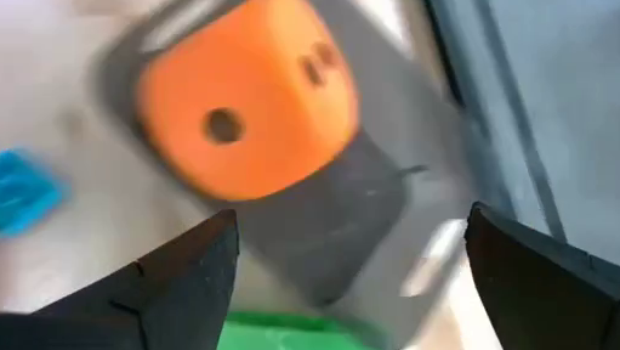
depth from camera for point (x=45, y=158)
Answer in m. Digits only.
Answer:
0.227
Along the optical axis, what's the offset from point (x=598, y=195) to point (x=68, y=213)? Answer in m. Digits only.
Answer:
-1.494
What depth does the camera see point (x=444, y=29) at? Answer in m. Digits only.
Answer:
0.341
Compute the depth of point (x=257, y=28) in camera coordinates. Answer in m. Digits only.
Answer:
0.167
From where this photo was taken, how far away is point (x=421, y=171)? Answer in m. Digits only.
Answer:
0.299
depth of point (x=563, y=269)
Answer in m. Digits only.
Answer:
0.068
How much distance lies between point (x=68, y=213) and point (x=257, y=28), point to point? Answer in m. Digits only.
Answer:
0.153
